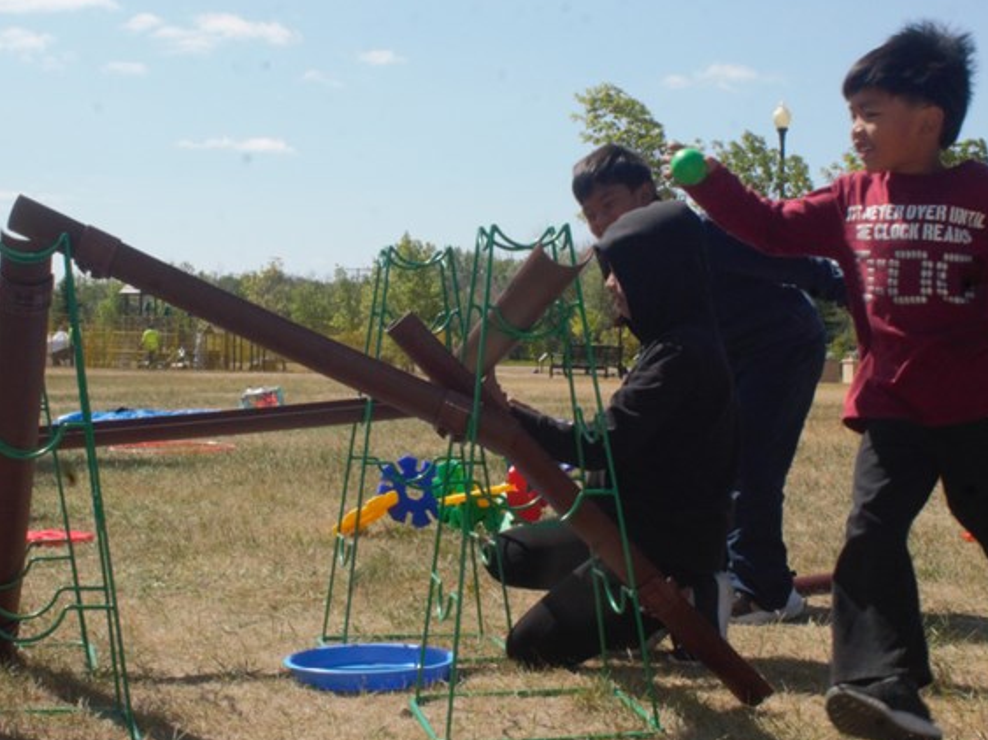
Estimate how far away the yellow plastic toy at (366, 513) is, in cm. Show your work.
Edge pixels: (333, 533), (398, 494)
Actual span ≈ 36.1 cm
Span in the image = √((398 - 333)² + (533 - 494)²) = 76 px
Focal length ≈ 1470 px
Depth = focal length × actual span / span in the image = 1470 × 36.1 / 76 = 698.2 cm
